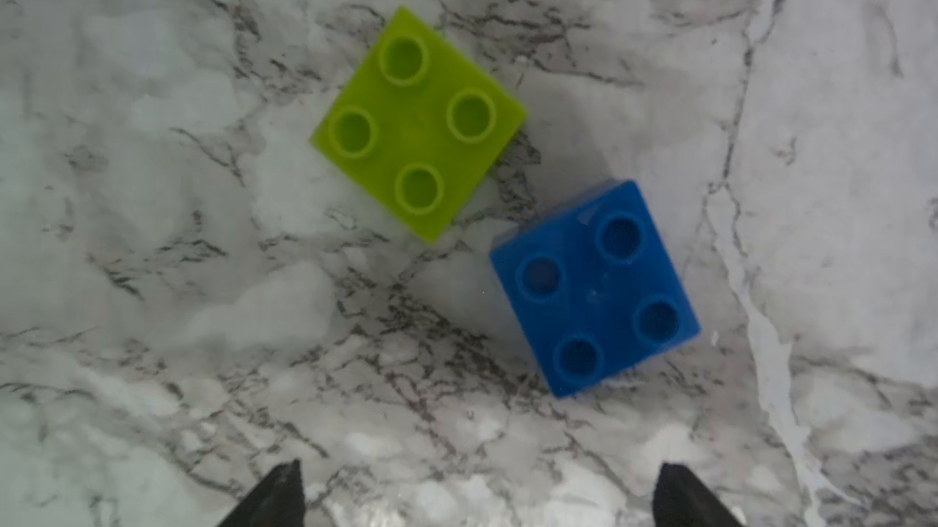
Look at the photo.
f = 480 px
Ranking the objects by how close they appear to the image's bottom edge, closest first, does the blue brick at (593, 287) rank above the lime brick at (419, 122)?
a. yes
b. no
a. yes
To guard the lime brick at (419, 122) against a sideways collision with the blue brick at (593, 287), on which side of the lime brick at (419, 122) should a bumper go, left or right?
a. left
b. right
b. right
A crop window is centered on the lime brick at (419, 122). To re-center it on the blue brick at (593, 287), which way should it slide, left or right?
a. left
b. right
b. right
